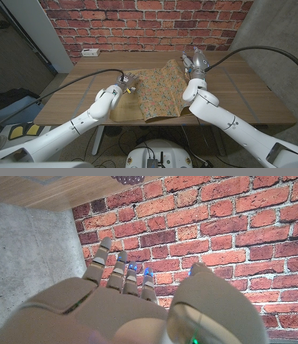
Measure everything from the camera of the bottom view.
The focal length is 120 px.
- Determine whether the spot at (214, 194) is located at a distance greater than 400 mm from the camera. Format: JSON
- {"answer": true}
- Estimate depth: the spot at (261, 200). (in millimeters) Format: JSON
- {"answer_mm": 512}
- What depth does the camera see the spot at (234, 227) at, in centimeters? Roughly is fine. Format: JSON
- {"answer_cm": 54}
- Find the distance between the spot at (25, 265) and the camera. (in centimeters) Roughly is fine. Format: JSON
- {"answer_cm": 47}
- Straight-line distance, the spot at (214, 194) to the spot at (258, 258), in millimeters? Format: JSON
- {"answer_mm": 334}
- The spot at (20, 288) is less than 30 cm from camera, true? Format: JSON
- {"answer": false}
